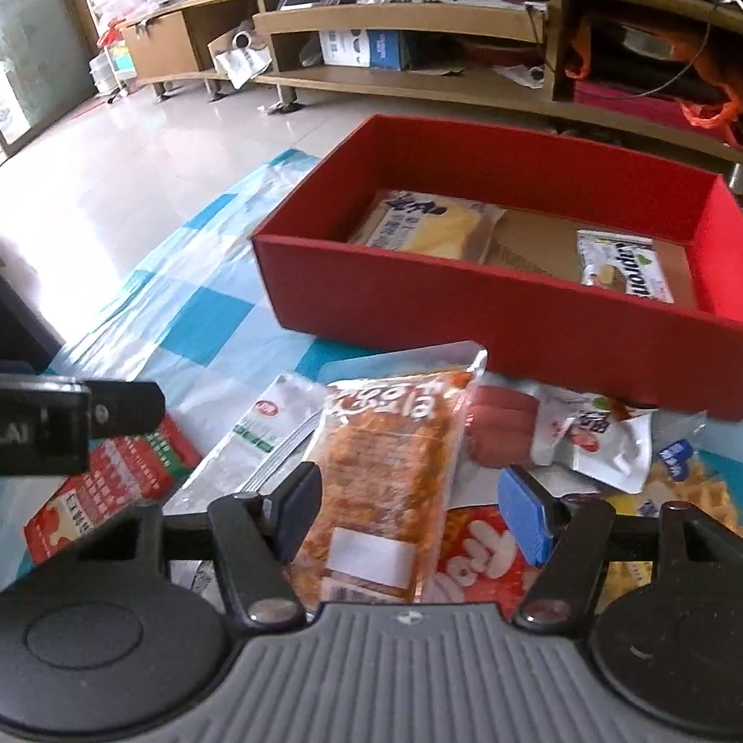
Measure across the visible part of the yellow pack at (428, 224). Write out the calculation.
Actual size ≈ 8.8 cm
Edge pixels: (366, 216), (492, 234)
Size in pixels = √((492 − 366)² + (234 − 216)²) = 127 px
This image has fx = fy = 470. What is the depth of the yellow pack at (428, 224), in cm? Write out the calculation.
Distance from the camera = focal length × actual size ÷ size in pixels = 470 × 8.8 ÷ 127 = 32.6 cm
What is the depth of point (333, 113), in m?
1.054
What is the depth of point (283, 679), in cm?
4.3
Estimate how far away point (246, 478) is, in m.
0.213
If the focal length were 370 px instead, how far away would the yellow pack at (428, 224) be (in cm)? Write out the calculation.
Distance from the camera = focal length × actual size ÷ size in pixels = 370 × 8.8 ÷ 127 = 25.6 cm
